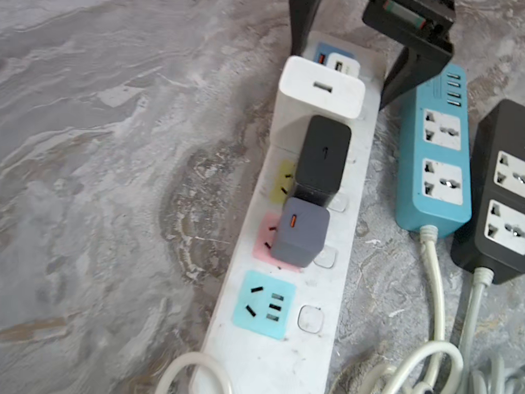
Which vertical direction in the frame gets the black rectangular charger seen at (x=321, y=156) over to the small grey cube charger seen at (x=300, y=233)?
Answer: down
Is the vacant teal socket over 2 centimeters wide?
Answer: yep
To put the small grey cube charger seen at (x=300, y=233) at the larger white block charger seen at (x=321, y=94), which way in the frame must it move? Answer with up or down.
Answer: up
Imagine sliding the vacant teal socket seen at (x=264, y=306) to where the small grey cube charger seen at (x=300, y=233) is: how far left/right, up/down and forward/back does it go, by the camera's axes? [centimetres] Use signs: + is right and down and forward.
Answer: (+2.2, -4.4, -1.5)
